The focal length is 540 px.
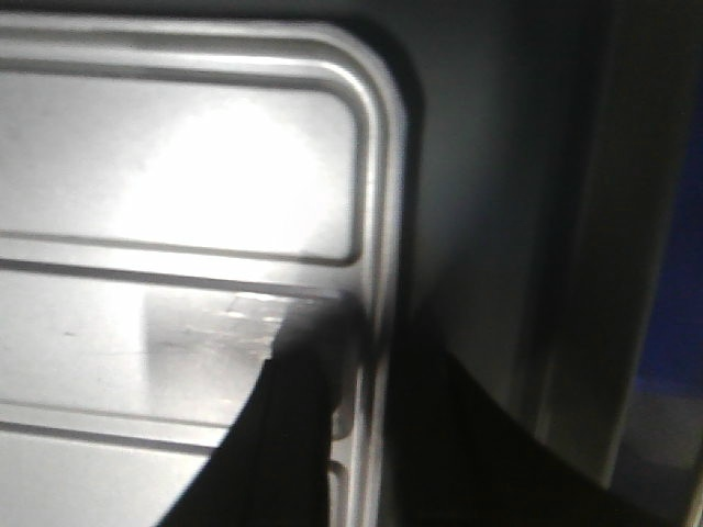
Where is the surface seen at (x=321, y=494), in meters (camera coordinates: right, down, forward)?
(-0.004, 0.036, 0.078)

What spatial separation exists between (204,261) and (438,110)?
0.060 metres

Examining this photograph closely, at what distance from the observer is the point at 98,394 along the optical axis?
0.444 ft

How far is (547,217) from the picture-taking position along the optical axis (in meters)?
0.115

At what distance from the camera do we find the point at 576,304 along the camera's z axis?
116 mm

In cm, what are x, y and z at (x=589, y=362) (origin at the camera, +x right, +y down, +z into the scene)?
(5.1, 2.5, 11.7)

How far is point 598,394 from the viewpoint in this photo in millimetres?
118

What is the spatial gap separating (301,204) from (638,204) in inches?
2.63

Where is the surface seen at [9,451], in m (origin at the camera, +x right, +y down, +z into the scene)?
(-0.089, 0.054, 0.142)

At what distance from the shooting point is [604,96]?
0.335ft

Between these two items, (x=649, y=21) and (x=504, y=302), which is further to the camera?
(x=504, y=302)

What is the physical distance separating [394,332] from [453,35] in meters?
0.062

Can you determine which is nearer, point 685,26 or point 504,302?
point 685,26

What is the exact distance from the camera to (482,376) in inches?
5.03

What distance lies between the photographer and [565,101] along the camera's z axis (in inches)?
4.13

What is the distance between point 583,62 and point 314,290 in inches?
2.77

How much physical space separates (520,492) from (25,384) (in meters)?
0.124

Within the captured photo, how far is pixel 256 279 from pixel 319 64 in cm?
4.8

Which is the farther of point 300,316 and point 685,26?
point 300,316

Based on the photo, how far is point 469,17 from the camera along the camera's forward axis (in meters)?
0.103

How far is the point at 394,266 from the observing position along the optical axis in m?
0.118
